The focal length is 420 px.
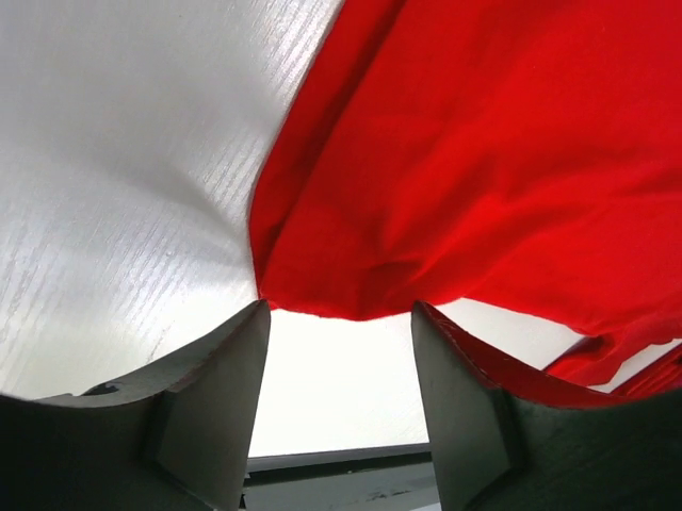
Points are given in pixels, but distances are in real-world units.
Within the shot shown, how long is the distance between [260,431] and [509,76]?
8.78 inches

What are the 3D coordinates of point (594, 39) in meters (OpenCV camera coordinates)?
(0.083, -0.074, 0.137)

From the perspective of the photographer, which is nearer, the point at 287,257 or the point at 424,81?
the point at 424,81

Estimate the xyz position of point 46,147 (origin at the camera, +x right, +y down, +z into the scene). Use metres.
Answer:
(-0.074, -0.028, 0.102)

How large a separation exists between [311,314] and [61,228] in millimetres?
97

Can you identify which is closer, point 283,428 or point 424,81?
point 424,81

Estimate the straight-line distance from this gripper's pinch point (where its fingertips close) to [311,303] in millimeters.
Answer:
25

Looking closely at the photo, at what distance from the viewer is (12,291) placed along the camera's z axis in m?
0.125

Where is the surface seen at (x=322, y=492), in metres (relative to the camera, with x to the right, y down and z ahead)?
(-0.019, 0.202, 0.364)

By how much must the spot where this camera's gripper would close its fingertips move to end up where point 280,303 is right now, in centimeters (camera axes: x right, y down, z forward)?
(-2.4, 0.0, 1.8)

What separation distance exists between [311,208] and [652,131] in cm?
16.2

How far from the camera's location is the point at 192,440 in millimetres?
76

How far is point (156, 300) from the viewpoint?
0.489 ft

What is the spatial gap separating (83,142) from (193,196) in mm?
32

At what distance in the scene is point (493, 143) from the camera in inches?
6.08

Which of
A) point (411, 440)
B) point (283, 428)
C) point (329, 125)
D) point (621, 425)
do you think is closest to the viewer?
point (621, 425)

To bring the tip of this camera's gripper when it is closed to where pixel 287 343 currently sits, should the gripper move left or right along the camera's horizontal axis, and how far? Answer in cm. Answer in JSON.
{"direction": "left", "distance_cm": 2.5}

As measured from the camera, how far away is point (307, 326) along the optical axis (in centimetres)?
19.4

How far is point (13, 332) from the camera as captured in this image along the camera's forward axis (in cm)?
13.5

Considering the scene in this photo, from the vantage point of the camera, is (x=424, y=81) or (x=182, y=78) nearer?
(x=182, y=78)

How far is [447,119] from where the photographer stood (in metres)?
0.137

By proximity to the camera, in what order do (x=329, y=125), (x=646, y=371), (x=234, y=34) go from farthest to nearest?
(x=646, y=371) > (x=329, y=125) > (x=234, y=34)

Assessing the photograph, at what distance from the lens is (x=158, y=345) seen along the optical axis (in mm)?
165

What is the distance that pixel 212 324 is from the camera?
0.169 metres

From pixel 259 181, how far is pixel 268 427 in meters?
0.171

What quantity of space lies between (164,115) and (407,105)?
70mm

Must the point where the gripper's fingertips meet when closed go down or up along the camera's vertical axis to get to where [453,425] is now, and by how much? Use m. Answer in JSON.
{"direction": "down", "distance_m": 0.020}
